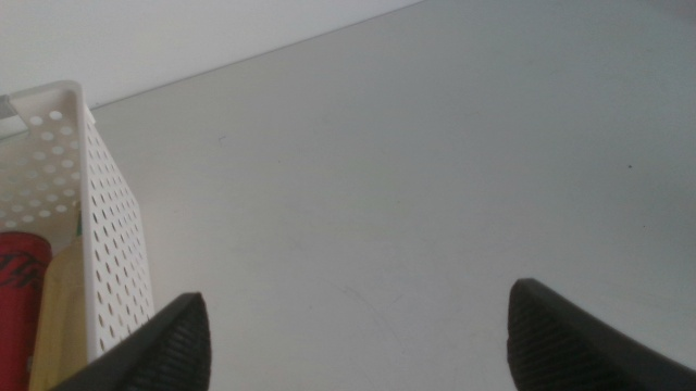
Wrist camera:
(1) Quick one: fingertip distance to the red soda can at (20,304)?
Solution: 35.0 centimetres.
